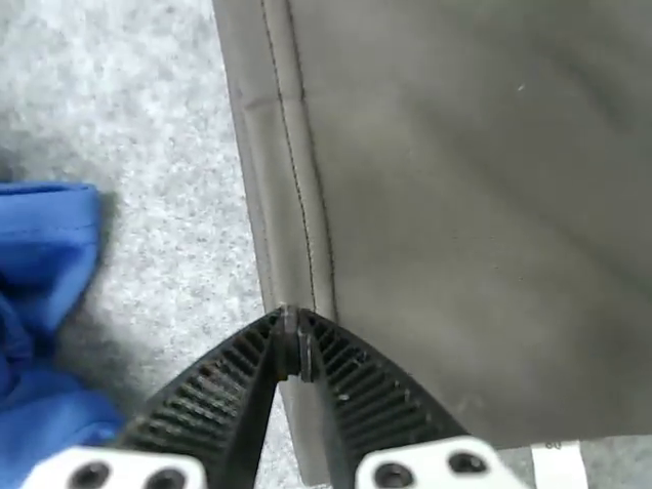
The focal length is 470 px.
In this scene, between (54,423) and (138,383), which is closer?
(54,423)

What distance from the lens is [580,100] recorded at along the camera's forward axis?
0.143 m

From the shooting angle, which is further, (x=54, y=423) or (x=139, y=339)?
(x=139, y=339)

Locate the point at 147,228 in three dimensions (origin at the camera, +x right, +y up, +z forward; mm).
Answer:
(-58, 5, 151)

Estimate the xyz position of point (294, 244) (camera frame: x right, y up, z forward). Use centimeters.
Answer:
(-1.0, 0.0, 14.3)

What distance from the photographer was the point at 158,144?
0.481ft

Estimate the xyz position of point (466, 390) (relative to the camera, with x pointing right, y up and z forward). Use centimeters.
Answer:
(4.5, -4.6, 15.0)

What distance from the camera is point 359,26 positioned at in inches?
5.51

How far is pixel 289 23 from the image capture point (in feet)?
0.456

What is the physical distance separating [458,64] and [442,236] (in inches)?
2.06

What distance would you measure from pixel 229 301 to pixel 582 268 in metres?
0.115

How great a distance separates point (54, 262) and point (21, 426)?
0.158ft

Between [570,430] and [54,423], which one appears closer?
[54,423]

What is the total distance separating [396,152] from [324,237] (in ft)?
0.114

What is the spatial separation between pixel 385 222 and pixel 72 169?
4.01 inches

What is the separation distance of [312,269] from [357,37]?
71mm

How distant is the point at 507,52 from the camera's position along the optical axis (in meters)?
0.140

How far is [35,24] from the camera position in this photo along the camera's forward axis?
14.1cm

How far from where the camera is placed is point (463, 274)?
0.148m

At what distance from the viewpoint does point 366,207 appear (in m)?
0.147

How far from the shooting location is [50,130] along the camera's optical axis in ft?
0.480
